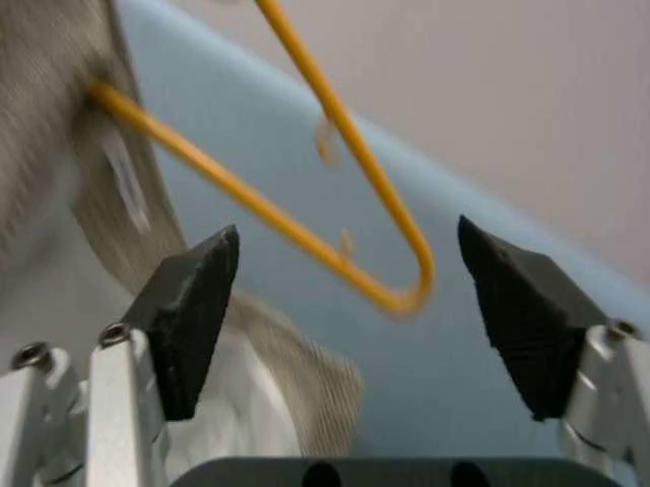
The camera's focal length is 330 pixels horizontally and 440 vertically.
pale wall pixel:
(507,80)
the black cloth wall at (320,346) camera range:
not in view
